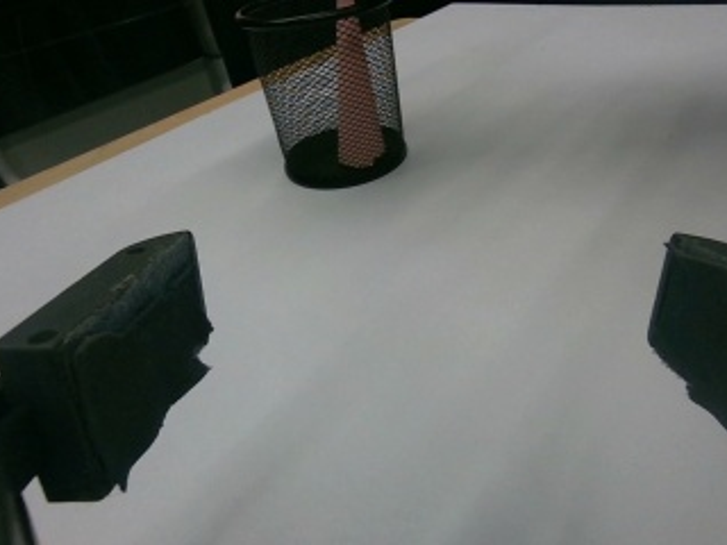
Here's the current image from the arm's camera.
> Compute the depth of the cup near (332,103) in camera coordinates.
11.2 in
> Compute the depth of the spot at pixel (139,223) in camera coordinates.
12.6 in
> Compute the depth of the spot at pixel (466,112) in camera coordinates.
15.2 in
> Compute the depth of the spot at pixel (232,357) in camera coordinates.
8.3 in
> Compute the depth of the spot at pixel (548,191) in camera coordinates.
10.9 in
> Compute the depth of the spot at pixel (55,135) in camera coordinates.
61.4 in
